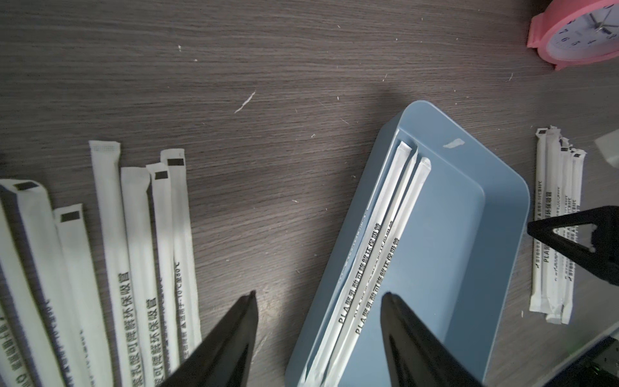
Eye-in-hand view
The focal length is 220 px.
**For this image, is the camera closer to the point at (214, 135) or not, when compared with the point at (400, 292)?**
yes

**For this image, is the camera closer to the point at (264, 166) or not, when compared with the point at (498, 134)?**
yes

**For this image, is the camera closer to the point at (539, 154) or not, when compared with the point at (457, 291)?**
no

